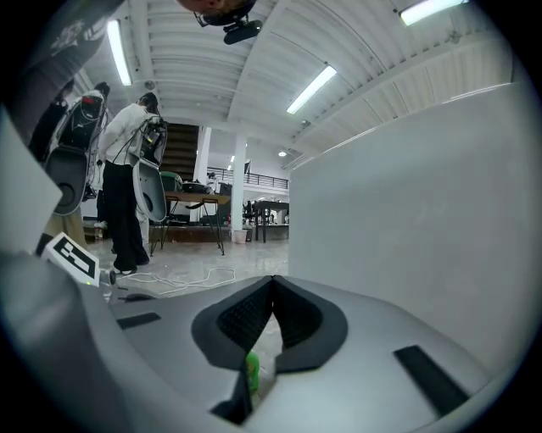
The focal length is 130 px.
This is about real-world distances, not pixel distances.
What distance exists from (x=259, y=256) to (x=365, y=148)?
1.563 meters

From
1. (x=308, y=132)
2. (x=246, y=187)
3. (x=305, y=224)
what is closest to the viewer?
(x=305, y=224)

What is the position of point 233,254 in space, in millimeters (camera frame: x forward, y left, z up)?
(1600, 483, -496)

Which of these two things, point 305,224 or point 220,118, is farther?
point 220,118

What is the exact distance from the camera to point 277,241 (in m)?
2.869

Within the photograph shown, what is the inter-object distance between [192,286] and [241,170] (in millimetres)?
2497

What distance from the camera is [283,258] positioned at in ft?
4.984

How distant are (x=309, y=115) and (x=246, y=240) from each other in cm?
323.1

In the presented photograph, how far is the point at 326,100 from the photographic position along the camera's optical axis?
6.460 ft

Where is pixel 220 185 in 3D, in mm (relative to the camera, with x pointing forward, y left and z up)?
(2887, 1207, 722)

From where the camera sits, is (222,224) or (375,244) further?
(222,224)

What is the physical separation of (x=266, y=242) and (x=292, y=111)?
8.870 ft

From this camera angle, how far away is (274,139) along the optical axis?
313.5cm

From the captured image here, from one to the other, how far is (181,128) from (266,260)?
11.917 feet

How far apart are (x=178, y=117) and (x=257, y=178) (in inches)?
139.52

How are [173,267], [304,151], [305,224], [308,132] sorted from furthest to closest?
[304,151] > [308,132] > [173,267] > [305,224]

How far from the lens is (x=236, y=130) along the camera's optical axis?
2.666 m

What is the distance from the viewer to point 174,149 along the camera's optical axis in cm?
286.6

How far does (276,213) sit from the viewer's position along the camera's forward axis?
3.148 m

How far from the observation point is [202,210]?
292.8cm

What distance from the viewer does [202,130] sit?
2.884 m

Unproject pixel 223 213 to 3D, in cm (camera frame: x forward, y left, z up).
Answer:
(293.8, 112.3, 5.8)
